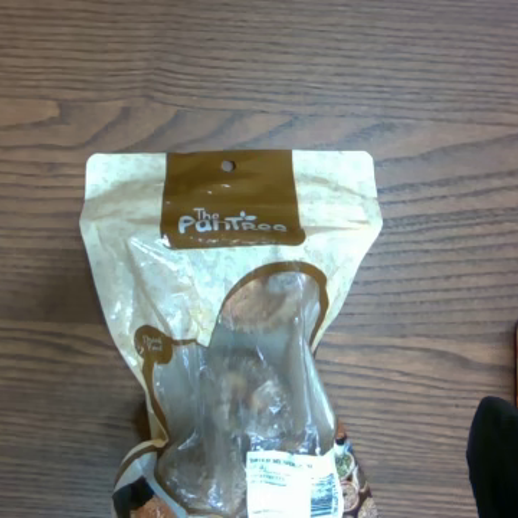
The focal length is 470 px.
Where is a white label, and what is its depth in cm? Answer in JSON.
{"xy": [294, 484], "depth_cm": 22.9}
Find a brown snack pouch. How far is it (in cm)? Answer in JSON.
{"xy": [230, 235], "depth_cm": 22.7}
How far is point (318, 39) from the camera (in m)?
0.26
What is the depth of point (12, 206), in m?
0.26
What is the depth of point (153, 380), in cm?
24.5
